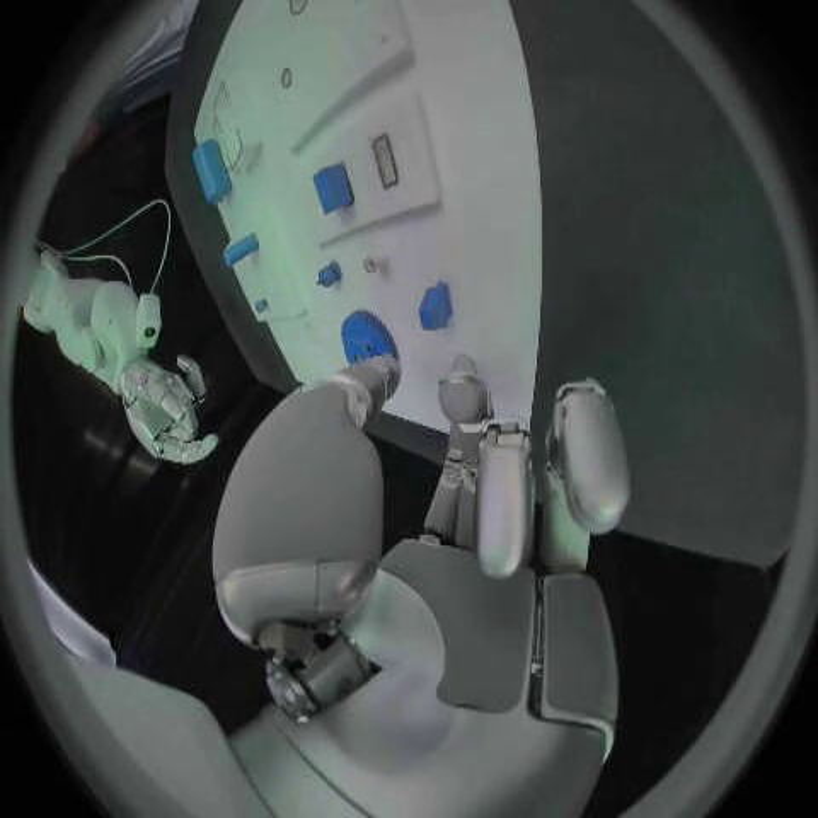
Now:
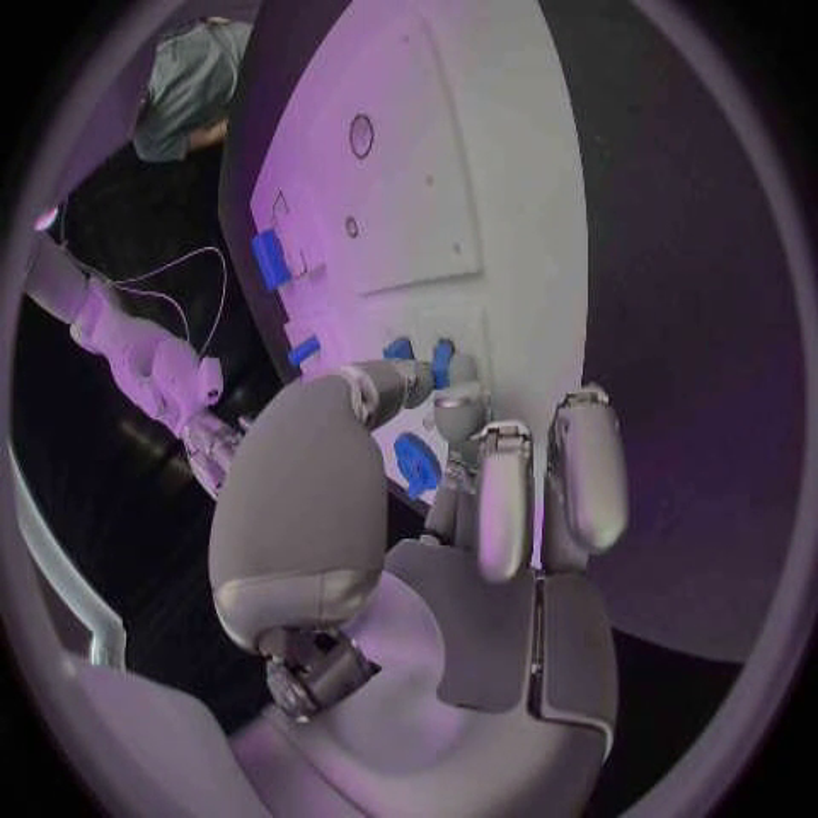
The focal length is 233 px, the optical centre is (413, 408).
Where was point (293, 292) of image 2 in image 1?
[233, 197]
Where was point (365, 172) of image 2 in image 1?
[301, 24]
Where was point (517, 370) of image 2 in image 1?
[462, 152]
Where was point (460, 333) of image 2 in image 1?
[395, 128]
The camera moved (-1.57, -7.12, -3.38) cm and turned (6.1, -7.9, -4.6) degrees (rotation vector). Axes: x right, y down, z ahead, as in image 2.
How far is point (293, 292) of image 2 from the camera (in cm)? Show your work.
Same point in image 1: (233, 197)
Lens distortion: too large to triangulate
Depth by eye ≈ 26.4 cm
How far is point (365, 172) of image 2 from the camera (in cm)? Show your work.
Same point in image 1: (301, 24)
Lens distortion: too large to triangulate
Depth by eye ≈ 11.2 cm
